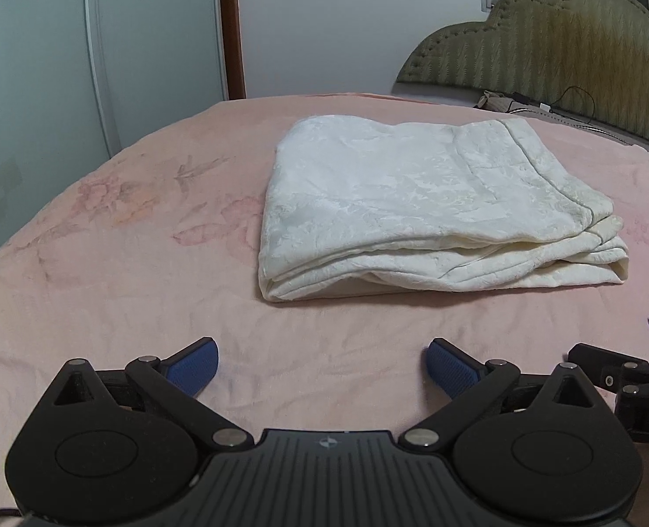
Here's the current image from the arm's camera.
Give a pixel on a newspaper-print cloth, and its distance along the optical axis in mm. Newspaper-print cloth not found
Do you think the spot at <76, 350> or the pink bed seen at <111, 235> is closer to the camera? The spot at <76, 350>
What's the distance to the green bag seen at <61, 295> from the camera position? Not in the image
